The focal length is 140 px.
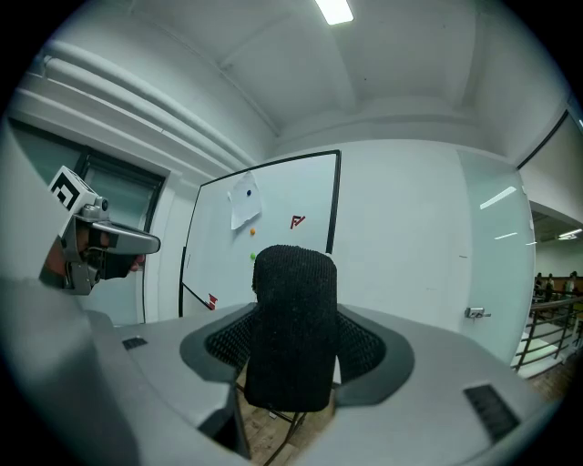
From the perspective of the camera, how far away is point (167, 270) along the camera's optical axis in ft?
3.32

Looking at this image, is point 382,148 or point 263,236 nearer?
point 263,236

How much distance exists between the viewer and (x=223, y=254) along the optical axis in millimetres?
734

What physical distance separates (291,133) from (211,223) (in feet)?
6.49

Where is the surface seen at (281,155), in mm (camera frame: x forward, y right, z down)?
(1944, -195, -1215)

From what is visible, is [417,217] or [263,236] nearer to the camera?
[263,236]

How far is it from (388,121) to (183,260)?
2.73 metres

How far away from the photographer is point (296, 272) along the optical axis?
0.09 meters

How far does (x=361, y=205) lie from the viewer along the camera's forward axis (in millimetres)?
1129

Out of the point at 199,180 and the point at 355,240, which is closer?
the point at 355,240

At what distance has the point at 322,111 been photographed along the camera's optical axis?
171.2 centimetres

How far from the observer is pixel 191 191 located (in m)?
1.19

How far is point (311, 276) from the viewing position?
90mm

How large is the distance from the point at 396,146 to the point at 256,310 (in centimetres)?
171.8

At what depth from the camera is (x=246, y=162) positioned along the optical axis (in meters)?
1.18

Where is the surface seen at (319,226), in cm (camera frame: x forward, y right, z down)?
(50.3, 9.5, -2.9)

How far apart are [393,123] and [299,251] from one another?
2164mm
